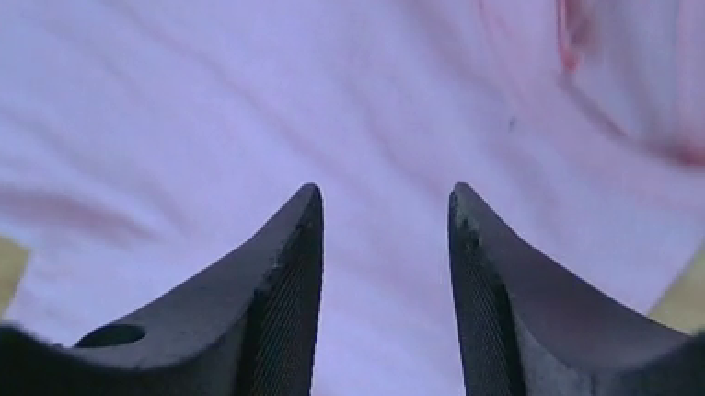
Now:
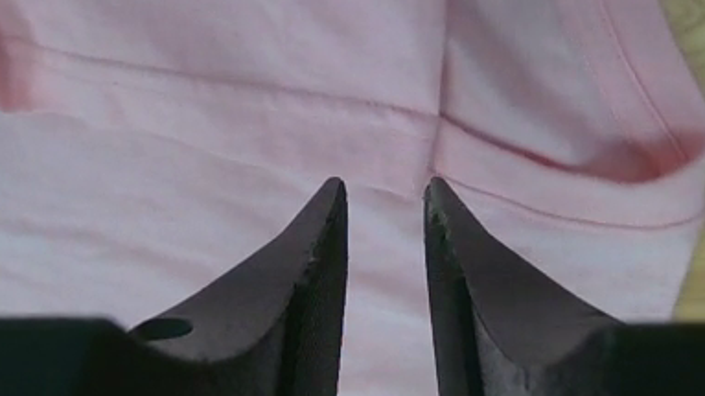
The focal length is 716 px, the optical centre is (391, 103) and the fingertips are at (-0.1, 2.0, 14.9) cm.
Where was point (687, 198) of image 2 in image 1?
out of view
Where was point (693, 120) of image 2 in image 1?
out of view
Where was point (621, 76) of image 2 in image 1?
[701, 92]
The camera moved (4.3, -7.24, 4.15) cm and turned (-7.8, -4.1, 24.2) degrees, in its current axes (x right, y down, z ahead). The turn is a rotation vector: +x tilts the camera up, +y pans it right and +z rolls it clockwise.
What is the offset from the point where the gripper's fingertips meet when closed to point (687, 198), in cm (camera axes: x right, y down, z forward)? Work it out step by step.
Same point in image 1: out of view, so can't triangulate
Depth ~ 18.4 cm
Right of the camera = (x - centre x) * depth / focal length = (687 - 391) * 18.4 / 716 = 7.6 cm
Down from the camera = (y - centre y) * depth / focal length = (198 - 103) * 18.4 / 716 = 2.4 cm
Offset = (right, down, depth) - fingertips = (7.6, 2.4, 18.4) - (-0.1, 2.0, 14.9) = (7.7, 0.4, 3.5) cm
Between the fingers? no
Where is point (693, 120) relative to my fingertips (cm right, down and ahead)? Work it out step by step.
Same point in image 1: out of view, so can't triangulate
Depth ~ 18.0 cm
Right of the camera = (x - centre x) * depth / focal length = (693 - 391) * 18.0 / 716 = 7.6 cm
Down from the camera = (y - centre y) * depth / focal length = (120 - 103) * 18.0 / 716 = 0.4 cm
Offset = (right, down, depth) - fingertips = (7.6, 0.4, 18.0) - (-0.1, 2.0, 14.9) = (7.7, -1.6, 3.1) cm
Between the fingers? no
